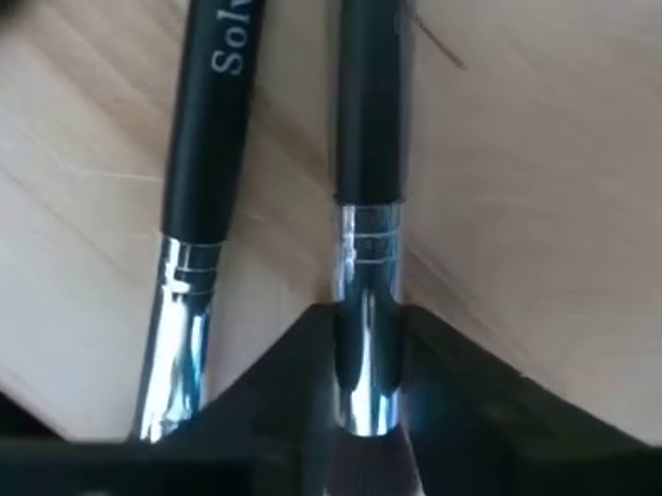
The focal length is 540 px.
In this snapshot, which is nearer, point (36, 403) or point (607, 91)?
point (607, 91)

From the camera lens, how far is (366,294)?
0.309 ft

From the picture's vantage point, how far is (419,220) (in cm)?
9.8

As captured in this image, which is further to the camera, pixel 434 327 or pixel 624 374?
pixel 624 374

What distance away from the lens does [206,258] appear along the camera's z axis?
0.092 metres

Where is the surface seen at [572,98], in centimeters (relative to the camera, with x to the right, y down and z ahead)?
(4.1, -2.5, 9.1)

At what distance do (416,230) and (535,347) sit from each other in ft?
0.118

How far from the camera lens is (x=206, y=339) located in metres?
0.099

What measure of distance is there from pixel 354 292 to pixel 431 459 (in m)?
0.029

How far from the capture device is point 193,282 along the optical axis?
0.093 meters

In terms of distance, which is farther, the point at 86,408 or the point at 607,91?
the point at 86,408

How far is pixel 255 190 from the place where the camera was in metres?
0.094

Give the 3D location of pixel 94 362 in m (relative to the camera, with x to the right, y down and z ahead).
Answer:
(-0.047, 0.023, 0.107)

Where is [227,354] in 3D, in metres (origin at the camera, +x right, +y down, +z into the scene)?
(-0.020, 0.021, 0.105)

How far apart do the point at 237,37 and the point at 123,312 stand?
0.181ft

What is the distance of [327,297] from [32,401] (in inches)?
2.59

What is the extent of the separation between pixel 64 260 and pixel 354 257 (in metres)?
0.053

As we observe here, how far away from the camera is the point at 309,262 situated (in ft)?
0.322

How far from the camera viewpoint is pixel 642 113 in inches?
3.61

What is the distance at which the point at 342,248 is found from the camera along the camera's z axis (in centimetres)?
9.5
